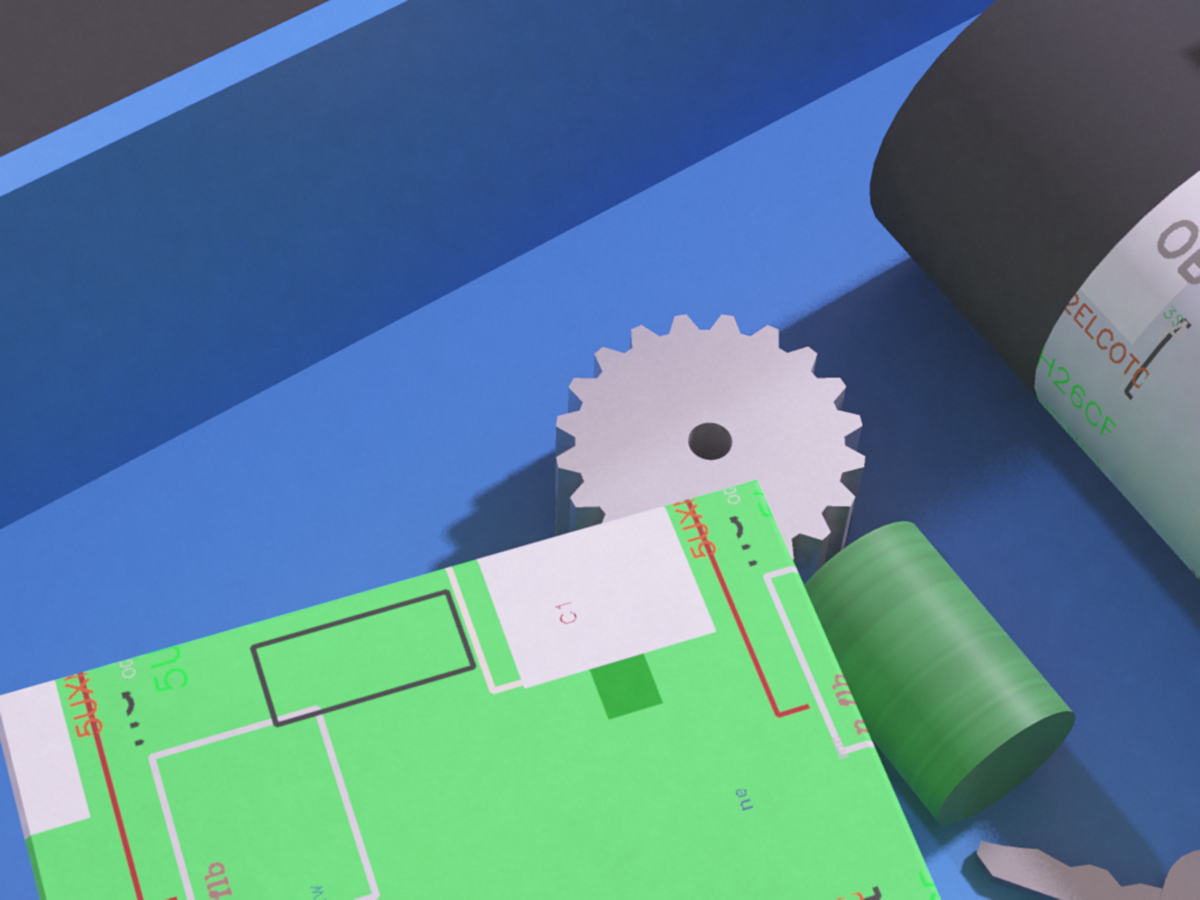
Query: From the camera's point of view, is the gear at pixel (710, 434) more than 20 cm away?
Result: yes
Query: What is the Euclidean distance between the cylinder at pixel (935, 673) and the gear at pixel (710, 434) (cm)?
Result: 5.0 cm or so.
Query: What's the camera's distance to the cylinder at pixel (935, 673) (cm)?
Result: The camera is 34.9 cm from the cylinder at pixel (935, 673).
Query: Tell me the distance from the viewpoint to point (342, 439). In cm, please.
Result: Point (342, 439) sits about 39.4 cm away.
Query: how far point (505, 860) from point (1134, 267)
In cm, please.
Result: Roughly 12.7 cm in a straight line.
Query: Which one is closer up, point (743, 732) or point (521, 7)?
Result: It's point (743, 732).
